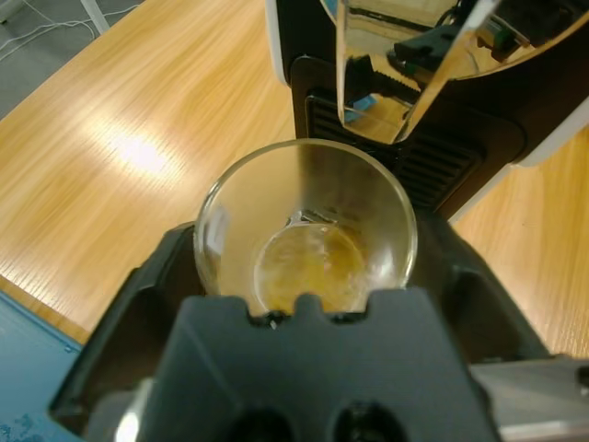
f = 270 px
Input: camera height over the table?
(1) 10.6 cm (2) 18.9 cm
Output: (2) 18.9 cm
